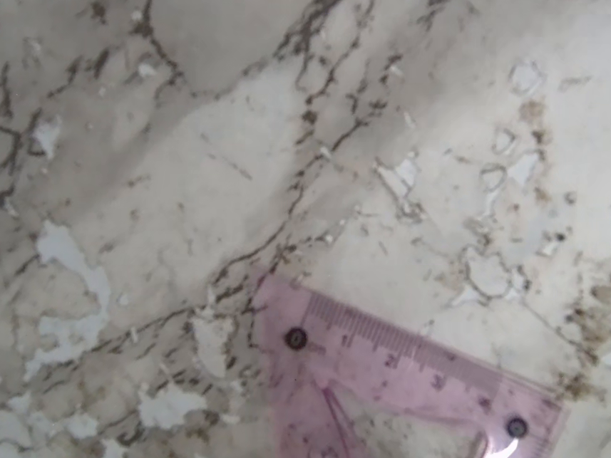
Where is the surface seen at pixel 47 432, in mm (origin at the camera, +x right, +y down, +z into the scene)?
(-52, 39, 98)

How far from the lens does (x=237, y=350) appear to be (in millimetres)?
96

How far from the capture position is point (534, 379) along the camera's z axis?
95mm

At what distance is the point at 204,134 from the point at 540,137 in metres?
0.07

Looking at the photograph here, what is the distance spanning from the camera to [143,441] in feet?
0.32

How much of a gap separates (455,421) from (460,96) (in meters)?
0.06

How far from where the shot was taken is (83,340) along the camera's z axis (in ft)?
0.32

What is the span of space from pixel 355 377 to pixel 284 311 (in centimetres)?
1.9

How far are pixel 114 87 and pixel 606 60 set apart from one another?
0.10 meters

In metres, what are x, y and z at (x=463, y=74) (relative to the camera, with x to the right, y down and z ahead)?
(0.031, -0.028, 0.093)

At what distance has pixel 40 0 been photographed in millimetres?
94

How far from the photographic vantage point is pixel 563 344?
9.5 cm

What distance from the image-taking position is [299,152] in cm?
9.4

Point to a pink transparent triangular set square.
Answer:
[376, 348]

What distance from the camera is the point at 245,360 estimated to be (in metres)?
0.10
